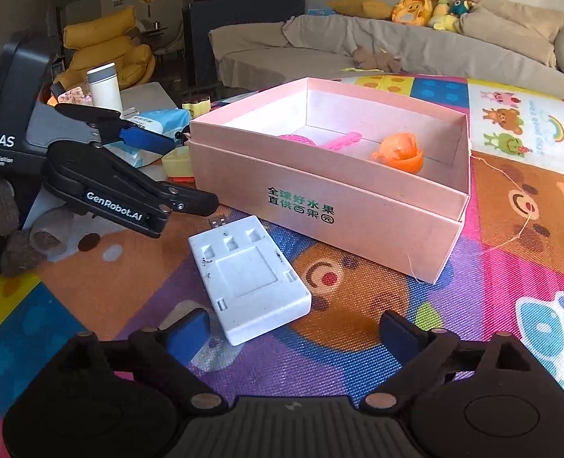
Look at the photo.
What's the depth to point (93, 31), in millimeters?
Approximately 1607 millimeters
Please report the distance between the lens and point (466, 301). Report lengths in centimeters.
Approximately 16.4 centimeters
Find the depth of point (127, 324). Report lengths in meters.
Approximately 0.156 meters
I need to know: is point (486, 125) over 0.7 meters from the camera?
No
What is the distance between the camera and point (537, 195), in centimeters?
Approximately 25.6 centimeters
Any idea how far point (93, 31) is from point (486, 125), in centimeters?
Approximately 263.4 centimeters
